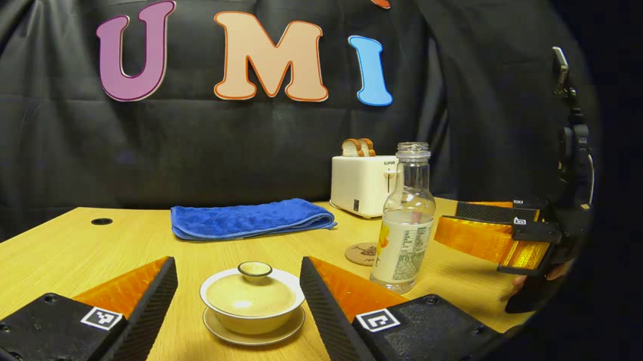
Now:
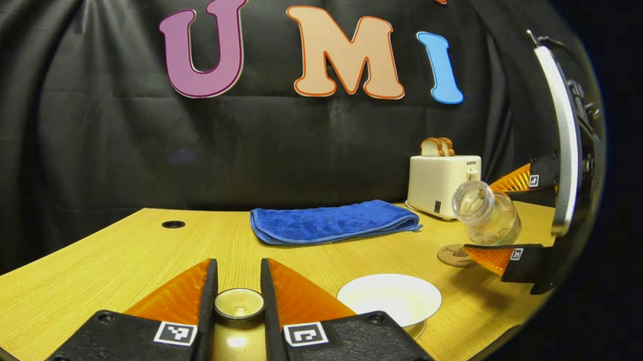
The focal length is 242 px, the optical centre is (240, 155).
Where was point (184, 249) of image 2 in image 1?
[106, 243]
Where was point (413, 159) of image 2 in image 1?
[334, 159]
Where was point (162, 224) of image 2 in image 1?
[91, 221]
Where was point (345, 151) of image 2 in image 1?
[265, 151]
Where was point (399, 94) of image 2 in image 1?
[322, 96]
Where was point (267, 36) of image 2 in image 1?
[194, 41]
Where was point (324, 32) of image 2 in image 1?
[249, 37]
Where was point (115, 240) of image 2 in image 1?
[47, 236]
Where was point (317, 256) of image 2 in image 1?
[225, 251]
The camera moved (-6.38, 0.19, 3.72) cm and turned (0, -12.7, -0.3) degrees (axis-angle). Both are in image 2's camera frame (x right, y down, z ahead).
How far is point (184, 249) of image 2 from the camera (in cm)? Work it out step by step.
Match in image 1: (106, 243)
Lens distortion: too large to triangulate
Depth by eye ≈ 36.6 cm
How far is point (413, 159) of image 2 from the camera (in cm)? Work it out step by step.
Match in image 1: (334, 159)
Lens distortion: too large to triangulate
Depth by eye ≈ 54.6 cm
